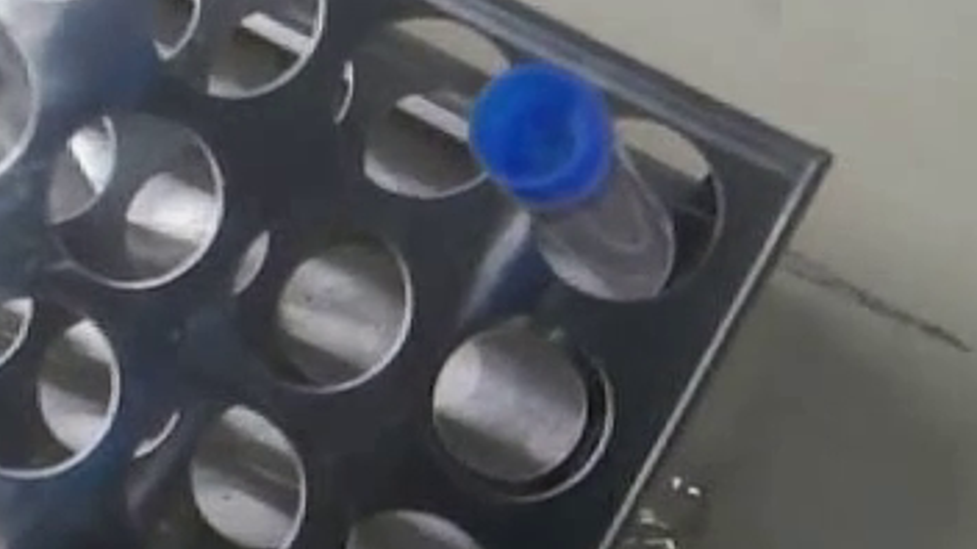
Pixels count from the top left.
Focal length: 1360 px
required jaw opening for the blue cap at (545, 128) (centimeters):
1.3
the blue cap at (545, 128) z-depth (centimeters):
12.5
